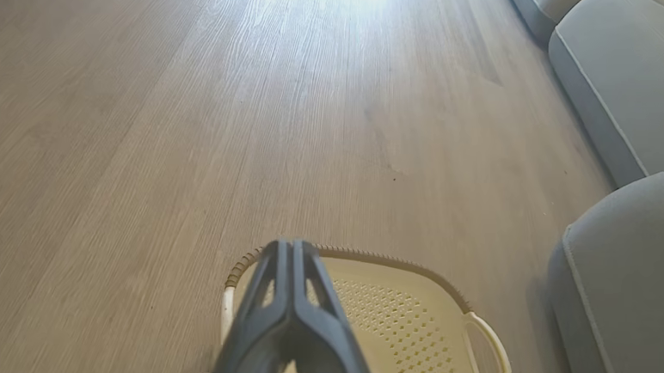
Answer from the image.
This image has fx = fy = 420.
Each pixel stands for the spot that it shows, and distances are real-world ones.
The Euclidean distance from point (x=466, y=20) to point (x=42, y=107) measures 59 inches.
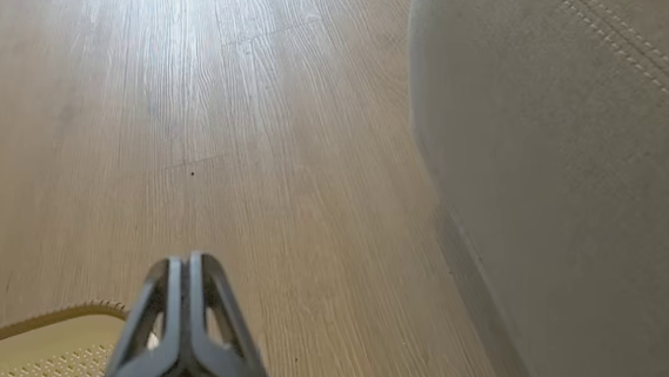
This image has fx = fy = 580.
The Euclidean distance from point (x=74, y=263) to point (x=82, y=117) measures 13 inches.
